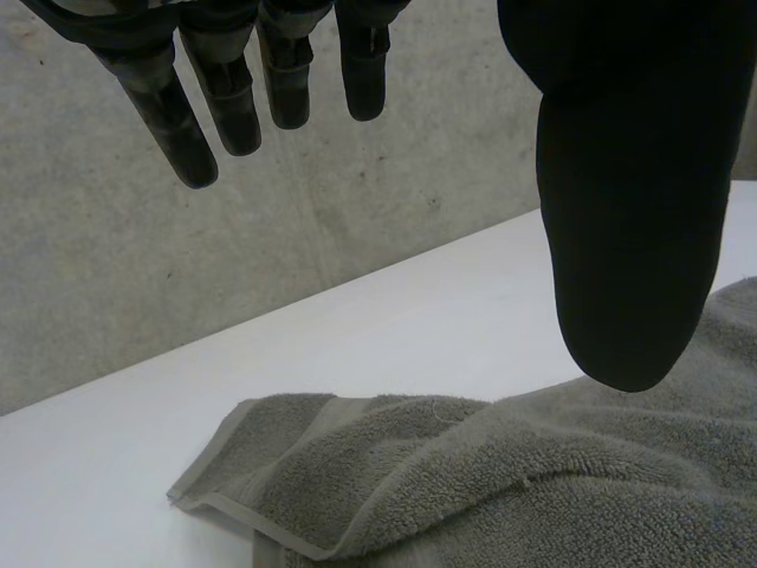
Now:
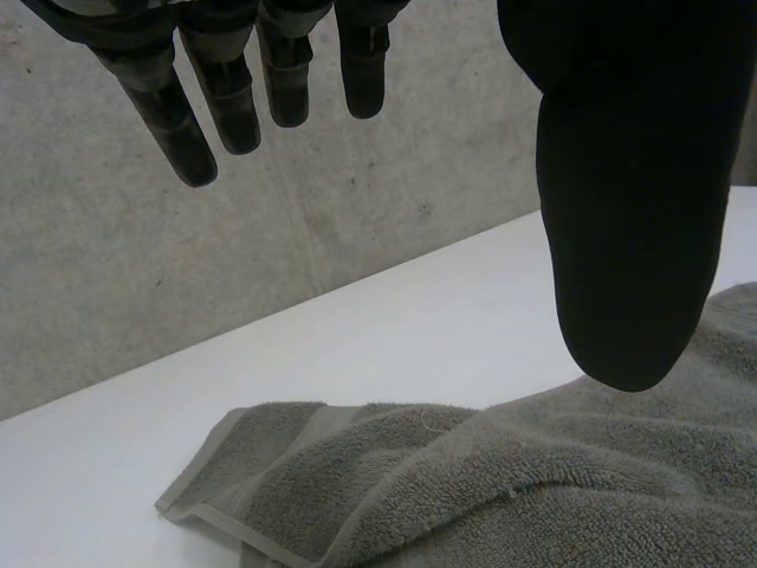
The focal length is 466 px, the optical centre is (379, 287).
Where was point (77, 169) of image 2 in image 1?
[89, 161]
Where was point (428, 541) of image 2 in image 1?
[441, 530]
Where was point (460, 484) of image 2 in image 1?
[474, 473]
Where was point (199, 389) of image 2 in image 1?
[209, 381]
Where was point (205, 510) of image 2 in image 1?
[217, 499]
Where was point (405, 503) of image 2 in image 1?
[418, 492]
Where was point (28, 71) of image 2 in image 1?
[41, 63]
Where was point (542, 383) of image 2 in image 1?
[554, 376]
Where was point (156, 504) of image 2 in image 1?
[168, 493]
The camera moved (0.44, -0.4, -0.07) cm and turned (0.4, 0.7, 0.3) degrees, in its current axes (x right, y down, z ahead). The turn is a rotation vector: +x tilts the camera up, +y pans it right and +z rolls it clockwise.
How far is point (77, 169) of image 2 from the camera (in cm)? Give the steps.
Match in image 1: (89, 161)
Lens distortion: small
Corrected for the turn = (89, 161) rotated by (-0.4, -0.7, -0.3) degrees = (81, 165)
Parallax in x = 81 - 77 = 4 px, too small to triangulate
Estimated depth ≈ 54.8 cm
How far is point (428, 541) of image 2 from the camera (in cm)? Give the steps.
Match in image 1: (441, 530)
Lens distortion: small
Corrected for the turn = (441, 530) rotated by (-0.4, -0.7, -0.3) degrees = (437, 533)
Parallax in x = 437 - 428 = 9 px, too small to triangulate
Estimated depth ≈ 24.8 cm
